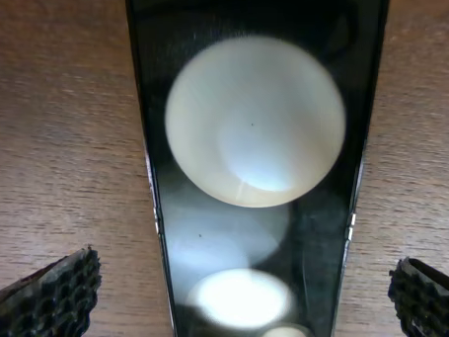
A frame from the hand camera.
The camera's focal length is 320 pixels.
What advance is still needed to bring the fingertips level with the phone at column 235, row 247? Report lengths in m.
That'd be 0.024 meters.

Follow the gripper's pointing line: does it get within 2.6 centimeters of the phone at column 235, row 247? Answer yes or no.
Yes.

